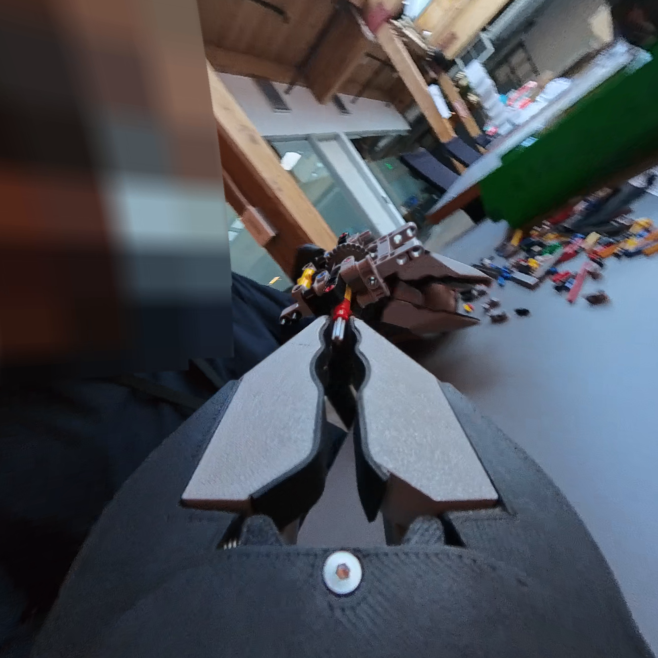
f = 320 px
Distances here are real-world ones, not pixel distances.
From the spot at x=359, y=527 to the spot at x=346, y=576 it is 19 cm.
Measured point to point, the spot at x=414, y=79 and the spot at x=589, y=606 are 590 cm apart.
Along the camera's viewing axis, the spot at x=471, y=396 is 25 cm out.
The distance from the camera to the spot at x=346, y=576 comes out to 5 cm.
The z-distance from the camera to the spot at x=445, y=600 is 4 cm.
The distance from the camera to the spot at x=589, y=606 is 5 cm.
